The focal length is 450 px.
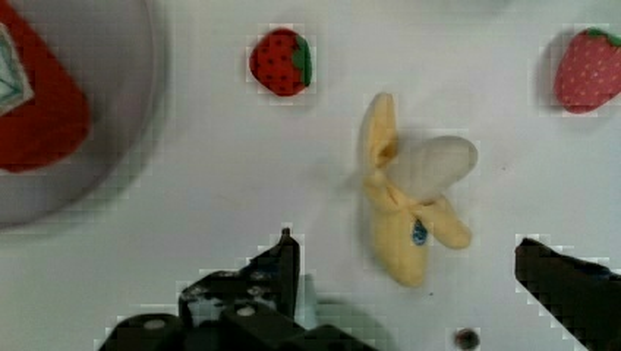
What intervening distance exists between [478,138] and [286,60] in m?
0.14

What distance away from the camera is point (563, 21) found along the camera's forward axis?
12.71 inches

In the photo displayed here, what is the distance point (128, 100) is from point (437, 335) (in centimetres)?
27.2

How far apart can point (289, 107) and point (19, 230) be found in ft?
0.69

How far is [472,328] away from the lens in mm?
310

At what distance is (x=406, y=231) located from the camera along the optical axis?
30.0 centimetres

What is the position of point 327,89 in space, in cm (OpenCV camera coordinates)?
(0.7, -5.8, 32.2)

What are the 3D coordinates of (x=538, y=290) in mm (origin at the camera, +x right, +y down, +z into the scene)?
(73, 40, 151)

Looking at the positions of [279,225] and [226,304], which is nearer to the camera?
[226,304]

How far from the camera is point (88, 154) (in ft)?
1.05

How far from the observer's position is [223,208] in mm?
318

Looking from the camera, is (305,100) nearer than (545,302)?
No

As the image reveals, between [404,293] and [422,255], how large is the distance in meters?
0.03

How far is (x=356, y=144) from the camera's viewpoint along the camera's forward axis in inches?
12.60

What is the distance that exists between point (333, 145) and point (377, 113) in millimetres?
39

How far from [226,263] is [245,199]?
4.7 cm

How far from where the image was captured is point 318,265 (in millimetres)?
317

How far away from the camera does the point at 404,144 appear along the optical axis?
12.56 inches

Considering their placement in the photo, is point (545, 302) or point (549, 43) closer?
point (545, 302)

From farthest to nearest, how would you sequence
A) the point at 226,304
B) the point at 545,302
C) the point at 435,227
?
the point at 435,227 > the point at 545,302 > the point at 226,304

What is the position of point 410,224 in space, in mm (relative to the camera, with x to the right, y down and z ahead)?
(62, 36, 300)

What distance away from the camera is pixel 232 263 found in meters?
0.32

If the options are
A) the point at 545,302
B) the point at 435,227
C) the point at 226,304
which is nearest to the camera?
the point at 226,304
